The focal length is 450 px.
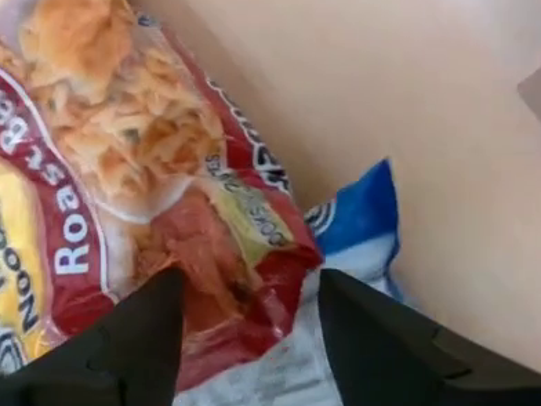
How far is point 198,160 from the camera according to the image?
103 millimetres

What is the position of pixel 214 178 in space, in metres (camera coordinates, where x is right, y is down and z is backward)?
(-0.013, -0.005, -0.102)

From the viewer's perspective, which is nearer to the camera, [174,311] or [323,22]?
[174,311]

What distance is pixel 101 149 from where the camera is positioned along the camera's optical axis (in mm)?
99

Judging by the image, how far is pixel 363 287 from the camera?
0.094 m

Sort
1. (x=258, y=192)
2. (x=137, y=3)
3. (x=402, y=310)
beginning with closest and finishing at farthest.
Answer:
(x=402, y=310), (x=258, y=192), (x=137, y=3)

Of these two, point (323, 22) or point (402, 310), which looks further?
point (323, 22)

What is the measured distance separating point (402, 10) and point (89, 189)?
0.083 metres

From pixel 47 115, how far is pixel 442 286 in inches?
4.21

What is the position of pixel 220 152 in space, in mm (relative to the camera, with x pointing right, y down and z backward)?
(-12, -12, -105)

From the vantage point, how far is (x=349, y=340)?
0.089m

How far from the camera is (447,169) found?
113 millimetres

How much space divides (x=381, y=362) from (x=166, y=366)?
38mm

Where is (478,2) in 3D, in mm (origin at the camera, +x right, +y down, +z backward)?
(44, -43, -104)

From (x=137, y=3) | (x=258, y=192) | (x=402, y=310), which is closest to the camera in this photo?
(x=402, y=310)

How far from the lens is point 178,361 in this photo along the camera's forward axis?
9.6cm

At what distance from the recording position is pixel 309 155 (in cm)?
12.1

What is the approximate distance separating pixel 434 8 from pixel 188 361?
3.84 inches

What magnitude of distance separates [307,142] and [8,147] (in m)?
0.077

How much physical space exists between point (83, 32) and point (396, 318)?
0.300 feet

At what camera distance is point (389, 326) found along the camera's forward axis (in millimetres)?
77

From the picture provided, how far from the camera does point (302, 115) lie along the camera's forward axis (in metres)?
0.119
